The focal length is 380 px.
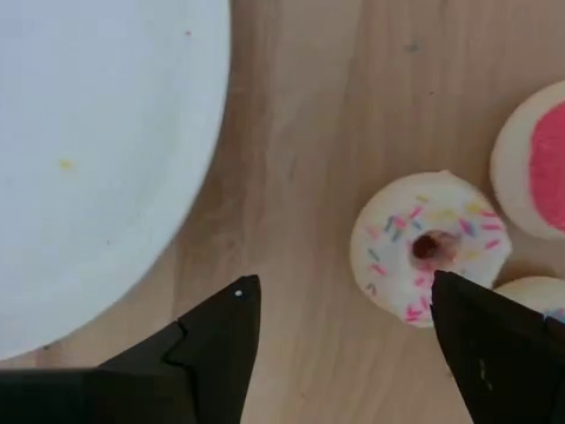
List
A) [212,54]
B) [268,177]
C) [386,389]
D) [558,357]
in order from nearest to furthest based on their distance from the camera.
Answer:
1. [558,357]
2. [212,54]
3. [268,177]
4. [386,389]

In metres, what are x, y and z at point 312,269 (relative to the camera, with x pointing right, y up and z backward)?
(0.011, -0.021, -0.139)

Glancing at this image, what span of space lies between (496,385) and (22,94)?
0.146m

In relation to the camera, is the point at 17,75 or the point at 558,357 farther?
the point at 17,75

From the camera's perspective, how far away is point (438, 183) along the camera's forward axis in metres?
0.121

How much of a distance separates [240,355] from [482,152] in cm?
10.1

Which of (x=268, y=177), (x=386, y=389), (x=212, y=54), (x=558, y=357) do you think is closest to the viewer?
(x=558, y=357)

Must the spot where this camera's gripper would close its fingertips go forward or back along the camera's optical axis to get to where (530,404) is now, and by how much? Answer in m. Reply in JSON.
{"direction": "back", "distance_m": 0.045}

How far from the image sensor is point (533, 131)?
0.109 meters

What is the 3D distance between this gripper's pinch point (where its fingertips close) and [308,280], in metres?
0.034

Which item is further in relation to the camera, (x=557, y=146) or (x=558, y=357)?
(x=557, y=146)

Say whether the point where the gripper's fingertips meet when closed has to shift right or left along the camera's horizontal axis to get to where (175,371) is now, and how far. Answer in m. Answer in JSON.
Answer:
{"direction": "left", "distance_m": 0.033}

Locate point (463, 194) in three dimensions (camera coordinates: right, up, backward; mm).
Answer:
(59, 6, -120)

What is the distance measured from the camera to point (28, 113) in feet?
0.391

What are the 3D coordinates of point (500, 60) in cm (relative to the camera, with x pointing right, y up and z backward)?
(6.9, 4.8, -11.6)

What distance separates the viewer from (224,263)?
140 mm

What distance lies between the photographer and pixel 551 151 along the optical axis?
0.108 metres

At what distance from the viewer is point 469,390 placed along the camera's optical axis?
0.275 feet

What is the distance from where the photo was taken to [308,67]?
11.9 cm

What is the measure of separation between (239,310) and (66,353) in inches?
4.27

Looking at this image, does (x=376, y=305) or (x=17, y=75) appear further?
(x=376, y=305)

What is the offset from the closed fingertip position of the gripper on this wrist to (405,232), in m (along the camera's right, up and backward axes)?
(0.022, 0.014, -0.012)

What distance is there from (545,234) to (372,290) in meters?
0.063

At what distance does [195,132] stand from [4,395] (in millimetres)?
86

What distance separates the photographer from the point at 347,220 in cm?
13.3

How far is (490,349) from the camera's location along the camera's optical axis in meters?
0.075

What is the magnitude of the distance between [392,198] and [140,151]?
0.260ft
